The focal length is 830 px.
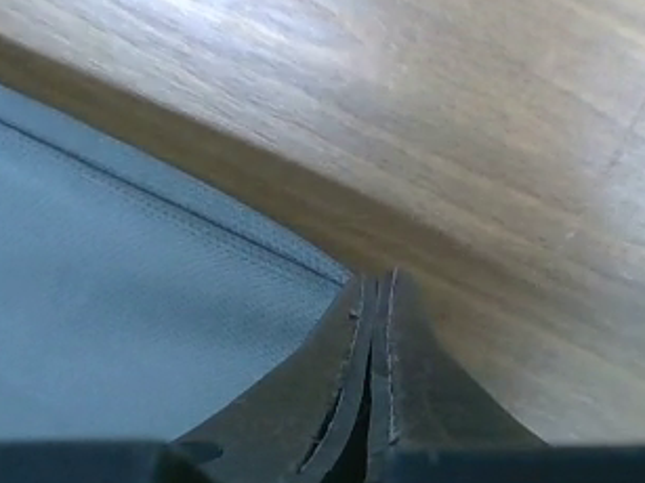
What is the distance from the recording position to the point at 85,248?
0.735ft

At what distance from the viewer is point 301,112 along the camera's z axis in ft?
0.72

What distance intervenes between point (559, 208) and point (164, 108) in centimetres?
10.8

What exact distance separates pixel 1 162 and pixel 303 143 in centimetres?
8.0

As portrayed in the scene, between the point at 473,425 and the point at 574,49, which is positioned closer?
the point at 473,425

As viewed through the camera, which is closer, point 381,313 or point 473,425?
point 473,425

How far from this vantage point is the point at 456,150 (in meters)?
0.21

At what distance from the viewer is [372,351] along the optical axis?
0.352ft

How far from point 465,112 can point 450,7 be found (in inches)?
1.06

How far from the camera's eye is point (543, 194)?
0.680ft

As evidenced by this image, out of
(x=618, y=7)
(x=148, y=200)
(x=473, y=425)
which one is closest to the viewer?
(x=473, y=425)

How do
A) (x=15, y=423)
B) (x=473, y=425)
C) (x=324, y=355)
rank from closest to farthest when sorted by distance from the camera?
(x=473, y=425) → (x=324, y=355) → (x=15, y=423)

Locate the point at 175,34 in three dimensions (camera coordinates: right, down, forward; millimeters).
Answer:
(-39, -55, 222)

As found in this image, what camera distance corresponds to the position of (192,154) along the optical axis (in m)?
0.23

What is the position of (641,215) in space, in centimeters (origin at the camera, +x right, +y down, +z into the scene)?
(8.1, -0.7, 20.3)

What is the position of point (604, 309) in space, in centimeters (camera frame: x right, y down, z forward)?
(7.2, 1.8, 20.9)

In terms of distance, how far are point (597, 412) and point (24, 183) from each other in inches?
6.37

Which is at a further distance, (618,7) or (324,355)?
(618,7)

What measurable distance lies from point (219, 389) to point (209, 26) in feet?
0.31

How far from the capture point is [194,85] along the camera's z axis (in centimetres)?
22.4

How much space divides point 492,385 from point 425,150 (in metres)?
0.06

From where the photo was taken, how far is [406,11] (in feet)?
0.68

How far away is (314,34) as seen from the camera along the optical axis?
0.21 meters
